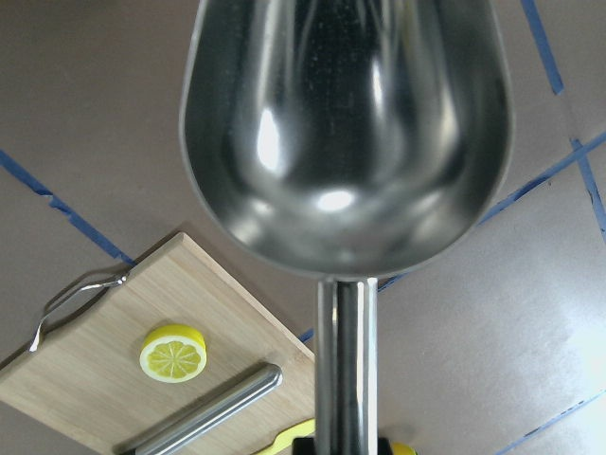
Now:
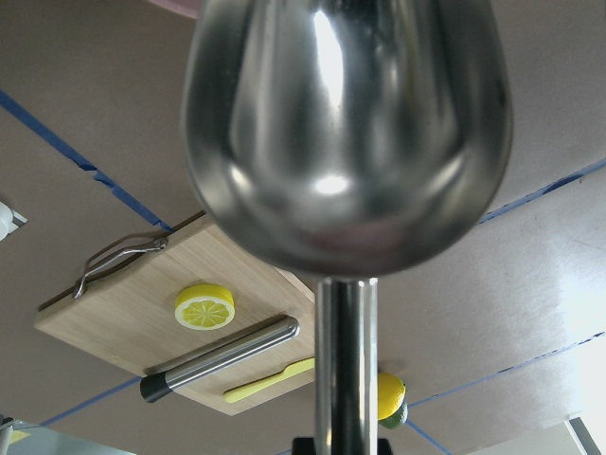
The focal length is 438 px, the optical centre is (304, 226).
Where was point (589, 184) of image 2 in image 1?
[559, 186]
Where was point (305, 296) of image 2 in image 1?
[285, 336]
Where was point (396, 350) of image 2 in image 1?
[400, 410]
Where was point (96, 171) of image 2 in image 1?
[51, 196]
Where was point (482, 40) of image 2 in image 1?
on the gripper
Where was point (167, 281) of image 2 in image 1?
[130, 322]
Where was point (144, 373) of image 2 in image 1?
[112, 453]
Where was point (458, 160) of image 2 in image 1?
moved
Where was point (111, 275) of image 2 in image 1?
[70, 320]
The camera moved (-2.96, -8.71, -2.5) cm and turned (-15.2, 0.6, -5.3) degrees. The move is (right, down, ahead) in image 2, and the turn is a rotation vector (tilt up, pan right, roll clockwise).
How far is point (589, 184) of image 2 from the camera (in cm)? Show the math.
In image 1: (559, 186)
Lens distortion: small
With the camera's turn undone = (559, 186) rotated by (15.2, -0.6, 5.3) degrees = (575, 89)
Parallax in y = 89 - 184 = -95 px
Pixels from centre = 89 - 226 = -137 px
Depth = (focal length * move down - pixels from centre * move ahead) / parallax = (438 * (-8.71) - (-137) * (-2.5)) / (-95) = (-3814.98 - 342.5) / (-95) = -4157.48 / (-95) = 43.8 cm
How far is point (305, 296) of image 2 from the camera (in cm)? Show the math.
In image 1: (285, 336)
Lens distortion: small
With the camera's turn undone = (285, 336) rotated by (15.2, -0.6, 5.3) degrees = (277, 215)
Parallax in y = 215 - 296 = -81 px
Pixels from centre = 215 - 226 = -11 px
Depth = (focal length * move down - pixels from centre * move ahead) / parallax = (438 * (-8.71) - (-11) * (-2.5)) / (-81) = (-3814.98 - 27.5) / (-81) = -3842.48 / (-81) = 47.4 cm
